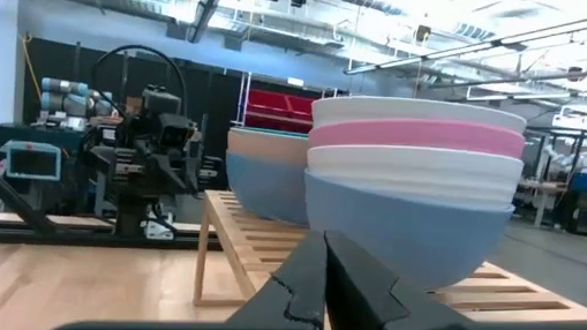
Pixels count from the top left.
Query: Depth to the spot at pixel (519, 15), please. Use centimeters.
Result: Approximately 476.6 centimeters
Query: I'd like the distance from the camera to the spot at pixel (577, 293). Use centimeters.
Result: Approximately 332.4 centimeters
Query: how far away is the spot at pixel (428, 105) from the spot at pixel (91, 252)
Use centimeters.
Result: Approximately 65.4 centimeters
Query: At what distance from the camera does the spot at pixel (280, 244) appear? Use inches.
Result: Approximately 13.0 inches
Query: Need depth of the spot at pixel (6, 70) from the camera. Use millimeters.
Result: Approximately 4873 millimeters
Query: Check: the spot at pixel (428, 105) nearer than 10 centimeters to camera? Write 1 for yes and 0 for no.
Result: 0
